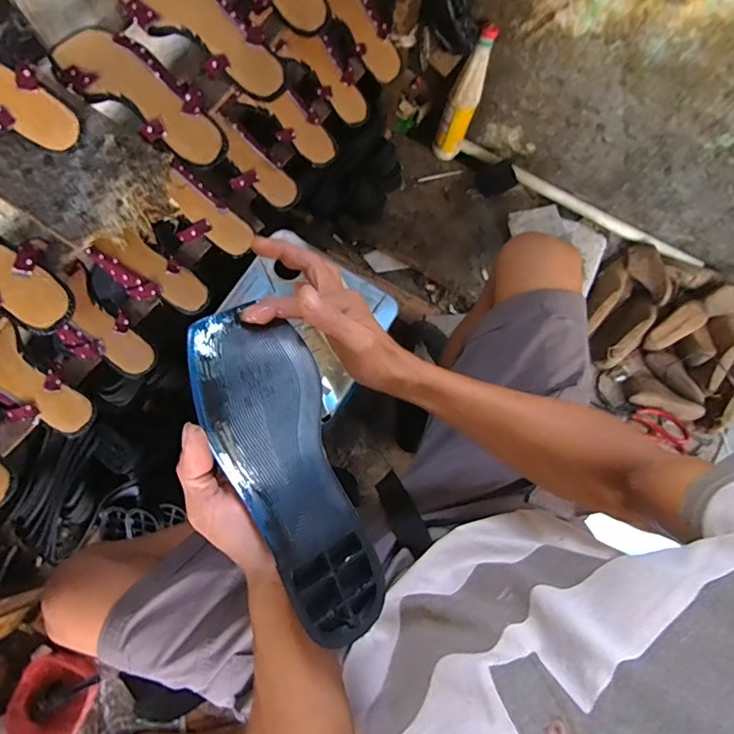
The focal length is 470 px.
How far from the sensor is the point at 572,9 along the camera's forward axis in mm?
732

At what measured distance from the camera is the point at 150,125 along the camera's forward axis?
20.08 inches

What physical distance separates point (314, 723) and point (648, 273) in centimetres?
101.6

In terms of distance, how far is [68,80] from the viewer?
52.5 cm

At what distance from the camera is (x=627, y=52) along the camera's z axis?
748mm

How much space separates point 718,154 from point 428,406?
80.9 centimetres

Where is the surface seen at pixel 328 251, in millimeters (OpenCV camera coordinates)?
(-87, -261, 1045)

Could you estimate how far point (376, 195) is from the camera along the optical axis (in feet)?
3.200

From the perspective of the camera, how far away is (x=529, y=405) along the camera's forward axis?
0.398 meters

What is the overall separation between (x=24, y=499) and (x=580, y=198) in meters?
1.240

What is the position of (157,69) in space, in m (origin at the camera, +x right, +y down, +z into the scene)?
(-0.243, -0.345, 0.526)

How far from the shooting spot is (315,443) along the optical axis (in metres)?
0.321

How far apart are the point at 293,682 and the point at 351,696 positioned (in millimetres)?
123

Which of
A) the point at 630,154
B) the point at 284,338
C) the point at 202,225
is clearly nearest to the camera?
the point at 284,338

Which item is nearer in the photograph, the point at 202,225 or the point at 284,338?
the point at 284,338

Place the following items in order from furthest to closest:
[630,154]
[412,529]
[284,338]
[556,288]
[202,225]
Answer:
[630,154] → [202,225] → [556,288] → [412,529] → [284,338]

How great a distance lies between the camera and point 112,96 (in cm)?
51.3

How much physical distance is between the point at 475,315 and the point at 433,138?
23.30 inches

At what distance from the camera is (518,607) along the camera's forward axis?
1.079ft

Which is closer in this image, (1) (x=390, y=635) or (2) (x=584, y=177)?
(1) (x=390, y=635)

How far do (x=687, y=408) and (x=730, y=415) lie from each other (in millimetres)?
88

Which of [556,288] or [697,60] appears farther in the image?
[697,60]

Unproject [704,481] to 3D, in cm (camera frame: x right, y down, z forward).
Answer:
(22.8, 7.7, 32.4)
